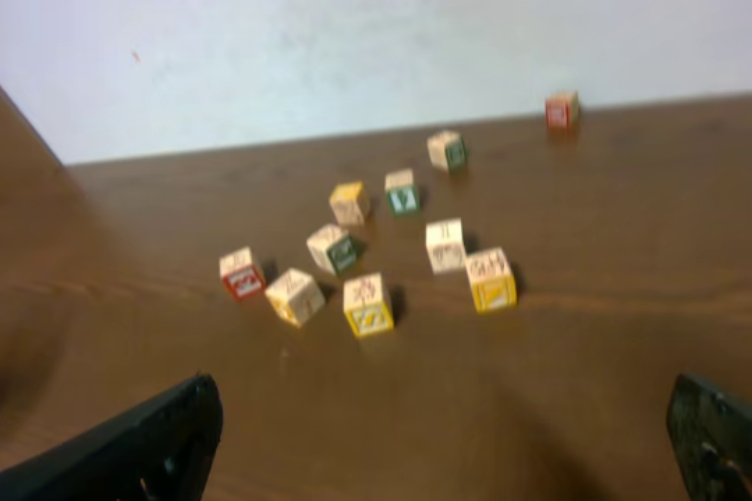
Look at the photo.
The yellow cube at (350, 201) won't move. To reach it, does the bird block at (365, 294) go up or down in the image?
up
From the yellow cube at (350, 201), is the gripper toward the right or left edge of the image?
right
In the camera image, which side of the bird block at (365, 294) is the gripper on: left or right?
right
